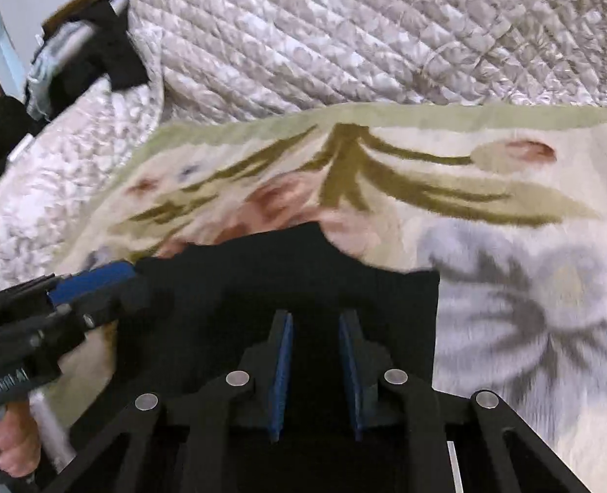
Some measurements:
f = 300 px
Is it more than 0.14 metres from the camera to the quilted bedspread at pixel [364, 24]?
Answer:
yes
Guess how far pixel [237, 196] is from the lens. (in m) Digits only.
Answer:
0.307
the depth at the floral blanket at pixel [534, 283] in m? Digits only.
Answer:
0.146
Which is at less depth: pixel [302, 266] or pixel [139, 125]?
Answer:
pixel [302, 266]
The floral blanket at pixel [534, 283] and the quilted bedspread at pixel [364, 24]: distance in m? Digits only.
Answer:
0.371
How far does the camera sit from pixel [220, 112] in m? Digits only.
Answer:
0.486
